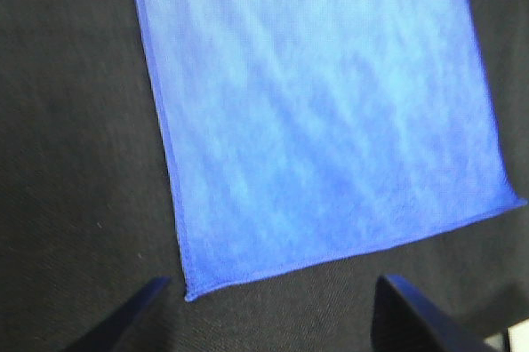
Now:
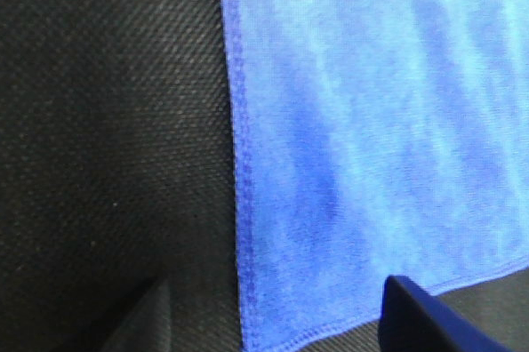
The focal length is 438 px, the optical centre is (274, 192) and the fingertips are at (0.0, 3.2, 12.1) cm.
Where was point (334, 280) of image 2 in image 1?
[241, 250]
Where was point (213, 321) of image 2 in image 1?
[169, 277]
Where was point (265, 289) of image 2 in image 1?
[196, 253]
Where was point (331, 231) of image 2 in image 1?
[235, 220]
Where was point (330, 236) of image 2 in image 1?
[234, 223]
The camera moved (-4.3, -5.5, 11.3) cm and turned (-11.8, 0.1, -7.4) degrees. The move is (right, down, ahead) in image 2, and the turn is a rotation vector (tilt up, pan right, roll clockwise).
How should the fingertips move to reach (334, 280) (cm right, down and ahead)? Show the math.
Match in image 1: (241, 250)
Lens distortion: small
Corrected for the turn = (241, 250) rotated by (11.8, -0.1, 7.4) degrees = (239, 155)
Shift in y = 155 - 280 = -125 px
Pixels from centre = 155 - 192 = -37 px
Depth = (focal length * move down - pixels from centre * move ahead) / shift = (438 * (-5.5) - (-37) * 11.3) / (-125) = (-2409 - (-418.1)) / (-125) = -1990.9 / (-125) = 15.9 cm
Right of the camera = (x - centre x) * depth / focal length = (334 - 274) * 15.9 / 438 = 2.2 cm
Down from the camera = (y - centre y) * depth / focal length = (280 - 192) * 15.9 / 438 = 3.2 cm
From the fingertips = (right, down, depth) - fingertips = (2.2, 3.2, 15.9) - (0.0, 3.2, 12.1) = (2.2, 0.0, 3.8) cm
Between the fingers? no
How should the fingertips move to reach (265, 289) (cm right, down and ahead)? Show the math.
Match in image 1: (196, 253)
Lens distortion: small
Corrected for the turn = (196, 253) rotated by (11.8, -0.1, 7.4) degrees = (194, 152)
Shift in y = 152 - 289 = -137 px
Pixels from centre = 152 - 192 = -40 px
Depth = (focal length * move down - pixels from centre * move ahead) / shift = (438 * (-5.5) - (-40) * 11.3) / (-137) = (-2409 - (-452)) / (-137) = -1957 / (-137) = 14.3 cm
Right of the camera = (x - centre x) * depth / focal length = (265 - 274) * 14.3 / 438 = -0.3 cm
Down from the camera = (y - centre y) * depth / focal length = (289 - 192) * 14.3 / 438 = 3.2 cm
From the fingertips = (right, down, depth) - fingertips = (-0.3, 3.2, 14.3) - (0.0, 3.2, 12.1) = (-0.3, 0.0, 2.2) cm
Between the fingers? no
